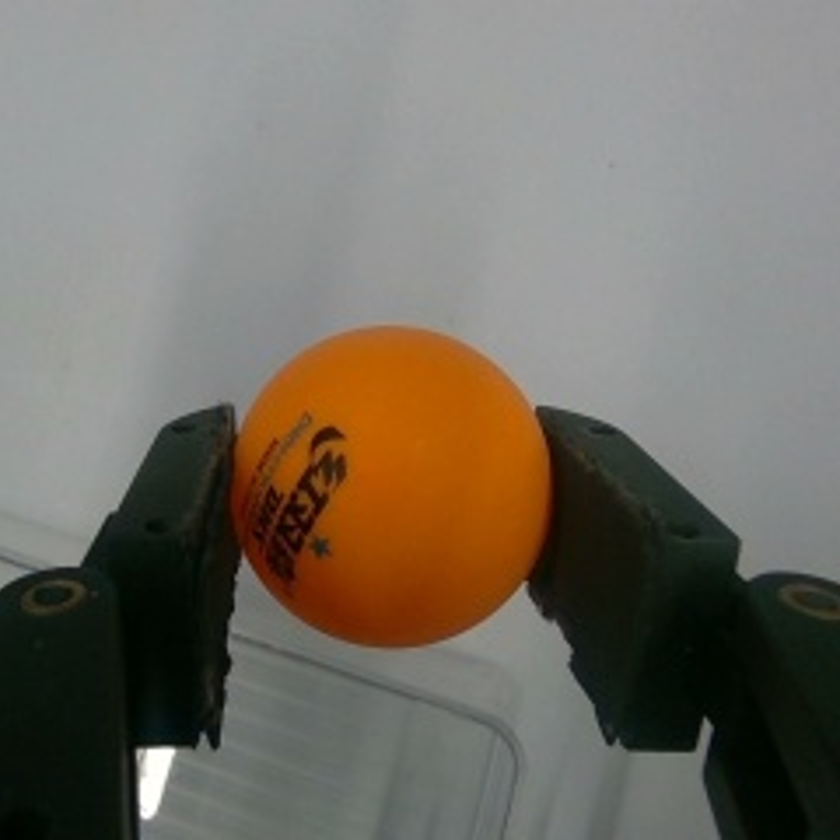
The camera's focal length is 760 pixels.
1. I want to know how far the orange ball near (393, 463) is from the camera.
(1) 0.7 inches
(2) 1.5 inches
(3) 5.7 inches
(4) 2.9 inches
4
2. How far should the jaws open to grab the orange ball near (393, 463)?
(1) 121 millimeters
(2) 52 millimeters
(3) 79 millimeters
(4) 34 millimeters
4
